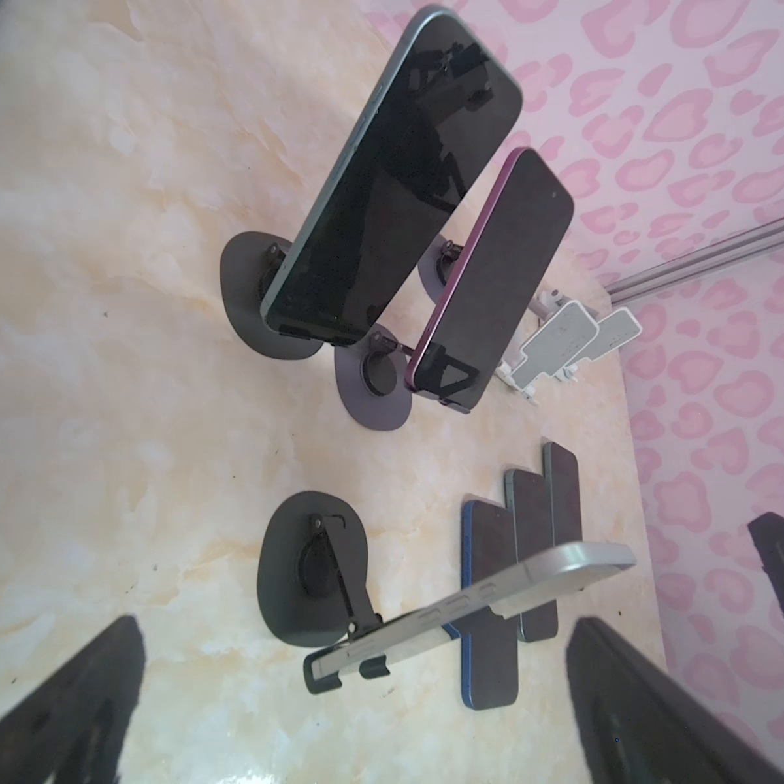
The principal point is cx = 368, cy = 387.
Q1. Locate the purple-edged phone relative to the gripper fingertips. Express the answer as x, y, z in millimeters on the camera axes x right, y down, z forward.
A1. (89, -120, 177)

